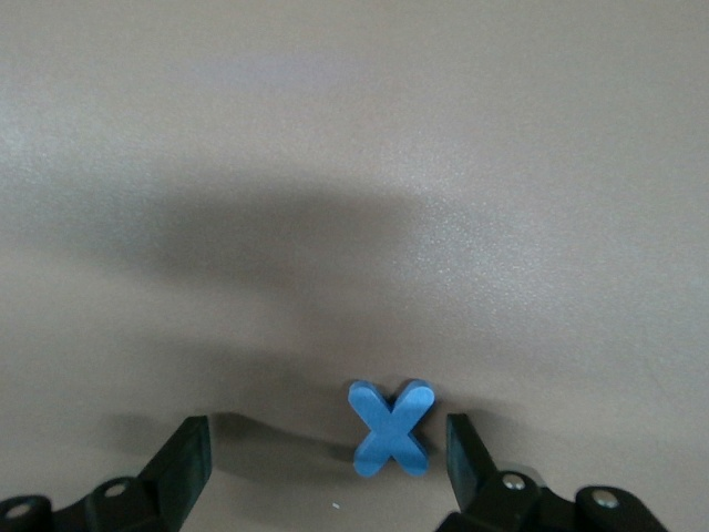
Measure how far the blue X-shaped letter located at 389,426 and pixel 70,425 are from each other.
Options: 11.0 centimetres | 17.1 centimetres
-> 11.0 centimetres
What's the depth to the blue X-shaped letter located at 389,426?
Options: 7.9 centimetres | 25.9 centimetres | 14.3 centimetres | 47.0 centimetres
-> 14.3 centimetres
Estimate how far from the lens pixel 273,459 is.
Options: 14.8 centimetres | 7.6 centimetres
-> 14.8 centimetres
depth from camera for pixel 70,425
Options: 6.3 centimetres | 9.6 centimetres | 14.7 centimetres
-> 14.7 centimetres
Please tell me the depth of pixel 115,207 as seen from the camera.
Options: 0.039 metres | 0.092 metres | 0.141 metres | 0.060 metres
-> 0.141 metres
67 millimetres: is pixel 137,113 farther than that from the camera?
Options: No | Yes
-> Yes
